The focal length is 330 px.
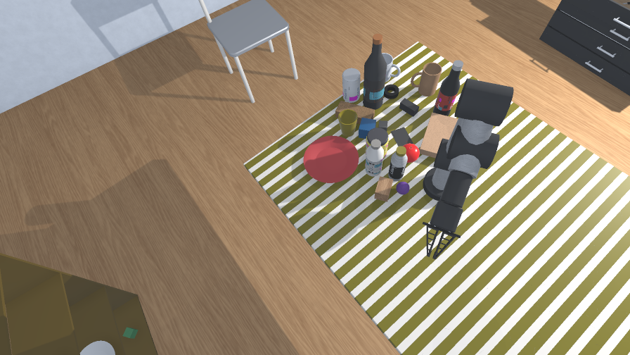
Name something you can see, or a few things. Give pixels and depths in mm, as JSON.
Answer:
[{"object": "block", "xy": [383, 189], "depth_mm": 1065}, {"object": "mug", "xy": [427, 79], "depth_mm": 1215}, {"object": "cube", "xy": [365, 127], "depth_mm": 1182}]

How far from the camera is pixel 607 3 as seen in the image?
193.6 centimetres

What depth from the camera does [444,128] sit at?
1.173 meters

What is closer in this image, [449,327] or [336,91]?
[449,327]

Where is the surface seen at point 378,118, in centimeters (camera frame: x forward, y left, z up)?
(125.8, -24.0, 22.1)

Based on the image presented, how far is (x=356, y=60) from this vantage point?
2589mm

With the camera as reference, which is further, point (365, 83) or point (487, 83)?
point (365, 83)

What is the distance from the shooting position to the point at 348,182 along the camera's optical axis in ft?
3.752

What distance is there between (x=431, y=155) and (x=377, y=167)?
0.686 feet

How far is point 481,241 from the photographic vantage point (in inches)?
39.47

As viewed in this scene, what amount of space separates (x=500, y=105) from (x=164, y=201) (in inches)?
79.69

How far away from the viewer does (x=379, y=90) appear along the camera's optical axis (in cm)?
119.2

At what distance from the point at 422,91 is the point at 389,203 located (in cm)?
48.4

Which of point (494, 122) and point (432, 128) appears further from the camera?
point (432, 128)

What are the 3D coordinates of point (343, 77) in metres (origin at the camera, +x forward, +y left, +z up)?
(1.214, -0.103, 0.361)

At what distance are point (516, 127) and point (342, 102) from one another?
2.037ft

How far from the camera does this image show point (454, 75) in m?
1.066

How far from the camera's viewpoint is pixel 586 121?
2.130 meters
